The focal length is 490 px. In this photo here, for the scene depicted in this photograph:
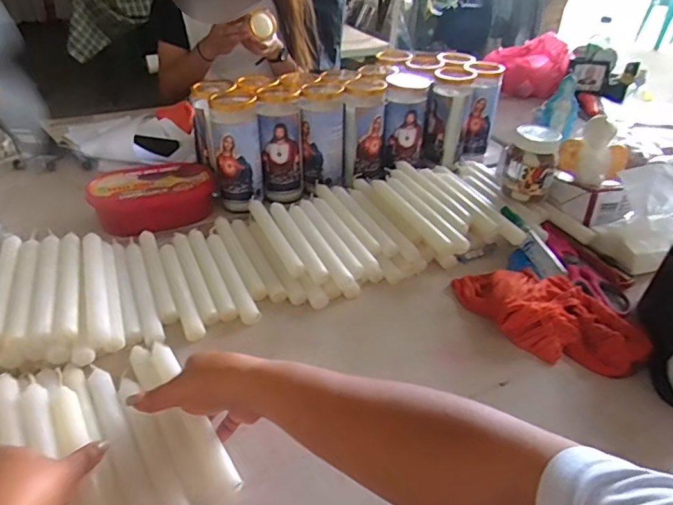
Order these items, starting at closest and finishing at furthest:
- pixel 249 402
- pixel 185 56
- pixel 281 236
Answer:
pixel 249 402
pixel 281 236
pixel 185 56

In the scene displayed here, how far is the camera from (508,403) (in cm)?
53.2

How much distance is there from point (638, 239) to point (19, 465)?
76.1cm

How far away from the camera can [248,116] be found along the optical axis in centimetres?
78.0

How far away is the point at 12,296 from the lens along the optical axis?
0.564m

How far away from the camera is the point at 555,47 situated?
141.9 centimetres

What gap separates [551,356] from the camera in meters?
0.578

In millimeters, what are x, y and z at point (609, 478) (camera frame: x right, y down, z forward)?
(152, 126, 275)

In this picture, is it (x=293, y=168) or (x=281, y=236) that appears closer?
(x=281, y=236)

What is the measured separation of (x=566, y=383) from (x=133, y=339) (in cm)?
48.8

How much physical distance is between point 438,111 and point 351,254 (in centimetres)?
41.0

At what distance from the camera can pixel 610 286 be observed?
67.9 centimetres

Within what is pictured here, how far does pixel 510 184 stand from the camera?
79.7 centimetres

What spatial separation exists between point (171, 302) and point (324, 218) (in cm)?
26.0

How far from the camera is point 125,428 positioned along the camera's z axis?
46.2 cm

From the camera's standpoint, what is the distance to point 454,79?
913 millimetres

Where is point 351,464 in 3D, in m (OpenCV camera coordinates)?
(0.011, 0.153, 0.356)

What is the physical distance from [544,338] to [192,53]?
1233 mm

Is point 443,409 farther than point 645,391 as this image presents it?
No

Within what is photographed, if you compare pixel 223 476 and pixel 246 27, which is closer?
pixel 223 476

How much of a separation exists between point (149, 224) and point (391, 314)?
0.399 metres

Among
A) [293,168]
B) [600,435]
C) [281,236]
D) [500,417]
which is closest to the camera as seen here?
[500,417]

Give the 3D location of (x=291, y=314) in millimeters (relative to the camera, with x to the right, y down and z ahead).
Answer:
(-56, 78, 617)
